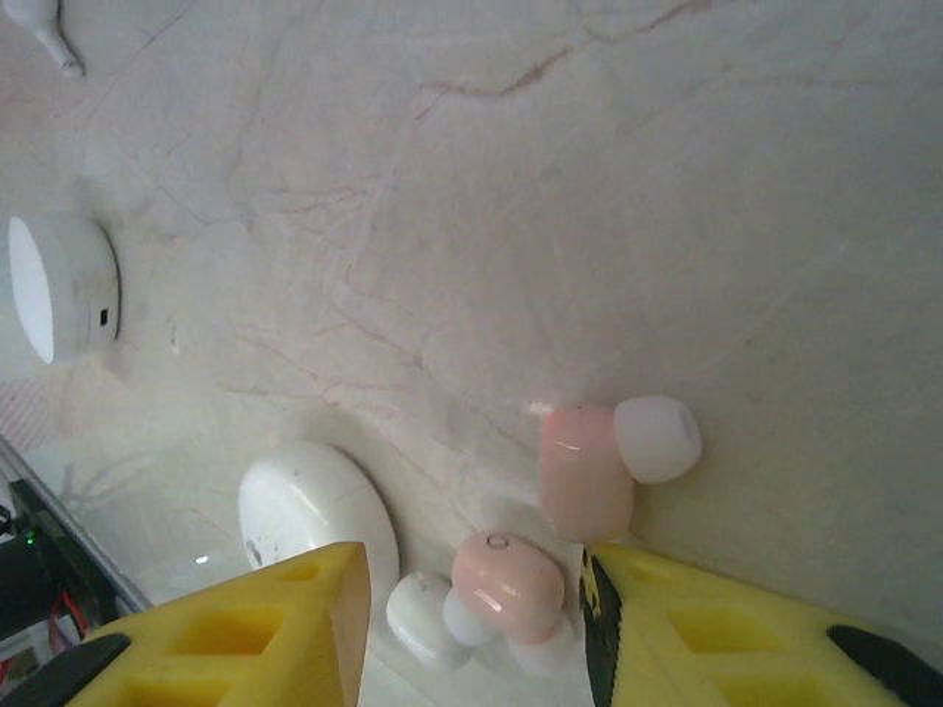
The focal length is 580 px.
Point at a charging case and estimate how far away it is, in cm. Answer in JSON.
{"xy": [64, 268], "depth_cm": 19.8}
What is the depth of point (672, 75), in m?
0.07
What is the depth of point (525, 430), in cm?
10.3
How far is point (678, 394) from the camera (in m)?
0.08
